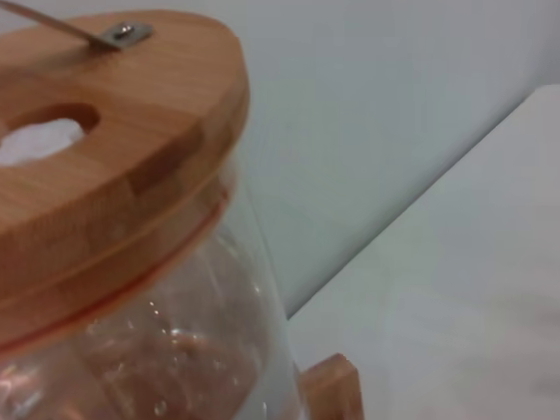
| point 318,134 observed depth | 49.6 centimeters |
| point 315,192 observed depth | 51.6 centimeters |
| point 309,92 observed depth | 47.3 centimeters |
